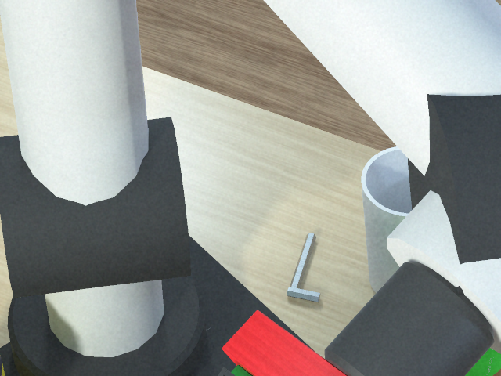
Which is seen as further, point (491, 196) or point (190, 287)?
point (190, 287)

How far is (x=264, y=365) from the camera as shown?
0.765m

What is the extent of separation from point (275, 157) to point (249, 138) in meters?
0.029

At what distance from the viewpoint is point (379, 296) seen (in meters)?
0.746

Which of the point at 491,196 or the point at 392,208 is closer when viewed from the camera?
the point at 491,196

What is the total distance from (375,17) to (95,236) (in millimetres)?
333

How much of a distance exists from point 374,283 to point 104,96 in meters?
0.306

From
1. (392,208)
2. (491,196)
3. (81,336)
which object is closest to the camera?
(491,196)

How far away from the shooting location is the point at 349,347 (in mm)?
733

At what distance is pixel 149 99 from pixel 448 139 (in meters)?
0.650

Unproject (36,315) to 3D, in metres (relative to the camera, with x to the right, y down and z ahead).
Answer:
(-0.148, 0.088, 1.157)

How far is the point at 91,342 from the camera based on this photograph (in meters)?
1.121

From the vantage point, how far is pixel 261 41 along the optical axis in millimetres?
2300

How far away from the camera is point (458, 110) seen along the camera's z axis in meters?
0.731

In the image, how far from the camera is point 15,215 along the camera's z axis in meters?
1.022

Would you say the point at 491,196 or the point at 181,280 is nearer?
the point at 491,196

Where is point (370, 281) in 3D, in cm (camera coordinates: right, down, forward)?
(8.7, 6.8, 121.2)

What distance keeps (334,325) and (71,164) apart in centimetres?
27.3

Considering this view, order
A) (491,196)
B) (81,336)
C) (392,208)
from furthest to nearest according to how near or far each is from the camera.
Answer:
(392,208), (81,336), (491,196)

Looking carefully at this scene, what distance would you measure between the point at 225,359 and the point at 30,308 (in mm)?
141

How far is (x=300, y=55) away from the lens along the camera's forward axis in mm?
2281

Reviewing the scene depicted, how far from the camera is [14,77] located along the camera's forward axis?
0.994 m

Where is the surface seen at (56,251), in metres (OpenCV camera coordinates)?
(-0.119, 0.039, 1.030)
